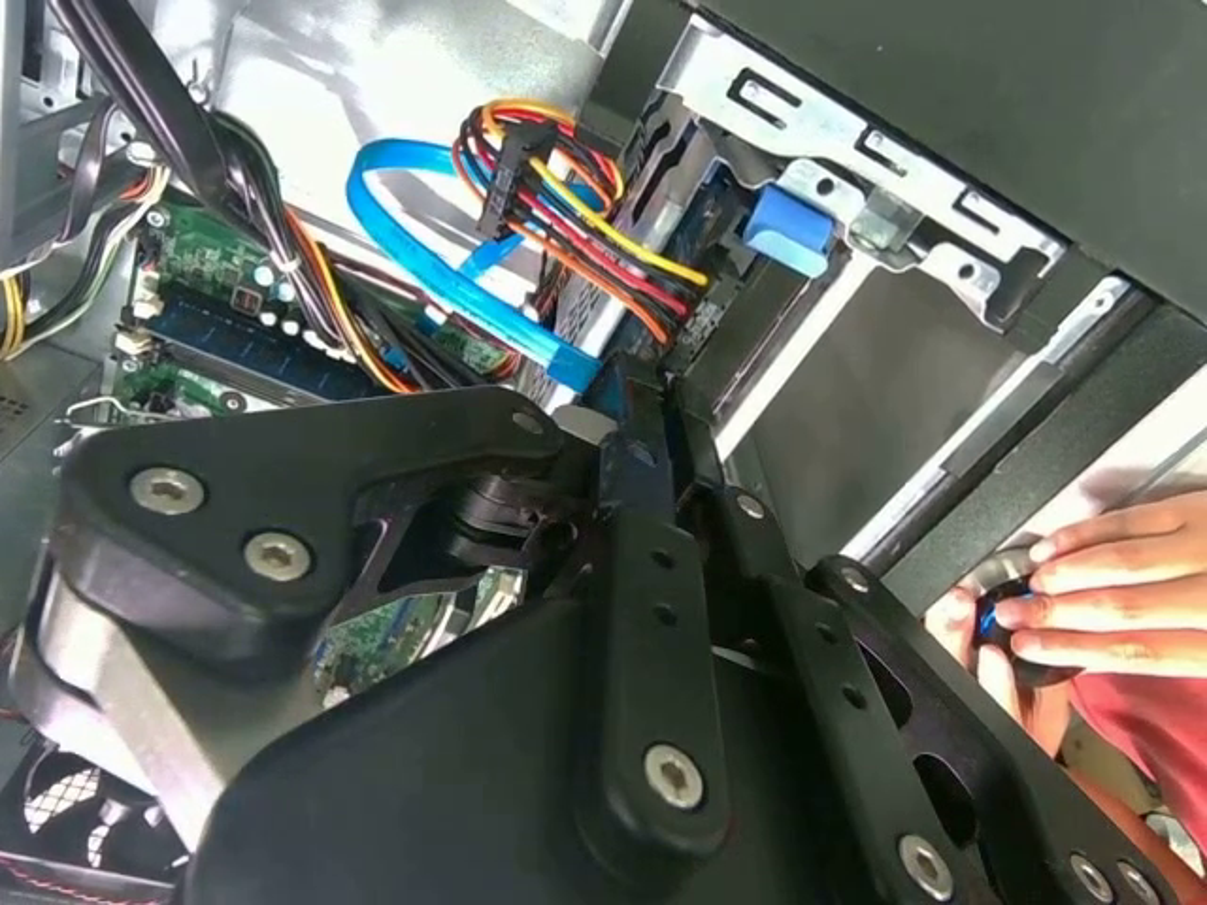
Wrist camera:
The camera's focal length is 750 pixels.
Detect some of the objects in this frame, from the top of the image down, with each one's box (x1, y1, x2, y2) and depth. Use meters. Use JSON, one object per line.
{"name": "black cable bundle", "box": [49, 0, 228, 211], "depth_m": 0.152}
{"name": "multicolored power cable", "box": [453, 100, 707, 343], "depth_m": 0.156}
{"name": "black cable bundle", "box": [213, 113, 343, 347], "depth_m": 0.220}
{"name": "green circuit board", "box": [155, 204, 507, 373], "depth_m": 0.295}
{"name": "black cable bundle", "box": [25, 204, 136, 343], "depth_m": 0.299}
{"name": "black cable bundle", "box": [360, 305, 488, 390], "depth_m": 0.264}
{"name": "green circuit board", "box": [113, 362, 228, 415], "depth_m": 0.330}
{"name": "green circuit board", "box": [315, 569, 521, 703], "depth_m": 0.440}

